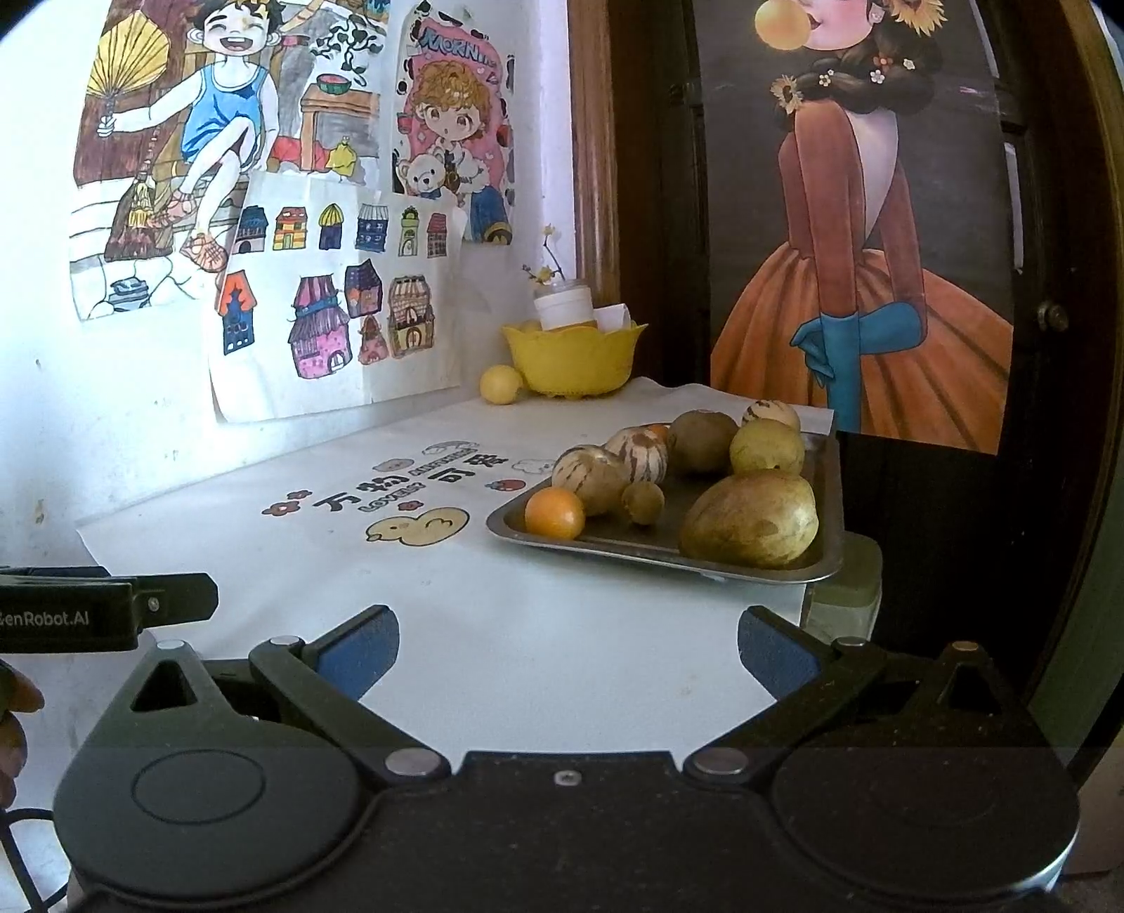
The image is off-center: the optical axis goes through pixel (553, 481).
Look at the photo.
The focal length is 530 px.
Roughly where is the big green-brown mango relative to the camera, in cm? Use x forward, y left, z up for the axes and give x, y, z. (23.6, -8.7, -1.7)
